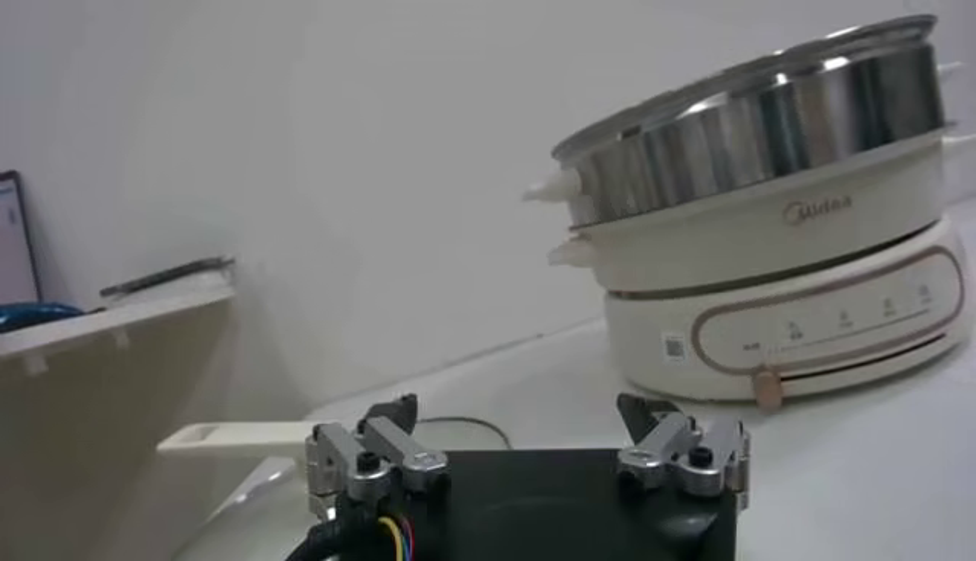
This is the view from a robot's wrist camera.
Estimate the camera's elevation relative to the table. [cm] Roughly 18.1 centimetres
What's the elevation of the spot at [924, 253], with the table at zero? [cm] Roughly 8.1 centimetres
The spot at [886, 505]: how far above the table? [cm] Roughly 0.0 centimetres
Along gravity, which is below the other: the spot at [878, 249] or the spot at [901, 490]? The spot at [901, 490]
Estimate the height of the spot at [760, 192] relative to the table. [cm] Roughly 15.0 centimetres
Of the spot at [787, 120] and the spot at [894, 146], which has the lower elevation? The spot at [894, 146]
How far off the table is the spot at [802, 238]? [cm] Roughly 11.5 centimetres
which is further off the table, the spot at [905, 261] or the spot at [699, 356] The spot at [905, 261]
